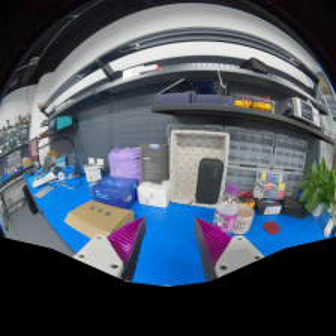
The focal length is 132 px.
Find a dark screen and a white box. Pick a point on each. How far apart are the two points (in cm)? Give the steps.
Dark screen: pixel (209, 180), depth ≈ 55.8 cm
White box: pixel (152, 194), depth ≈ 60.2 cm
Difference across the image ≈ 26.3 cm
Depth difference = 60.2 − 55.8 = 4.4 cm
Distance = √(difference across the image² + depth difference²) = √(26.3² + 4.4²) = 26.7 cm
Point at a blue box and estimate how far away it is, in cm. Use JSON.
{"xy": [114, 191], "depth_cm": 53.2}
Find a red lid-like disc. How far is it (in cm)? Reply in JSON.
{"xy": [272, 227], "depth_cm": 37.0}
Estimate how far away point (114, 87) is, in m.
0.697
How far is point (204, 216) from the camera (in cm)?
52.2
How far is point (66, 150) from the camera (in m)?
1.311
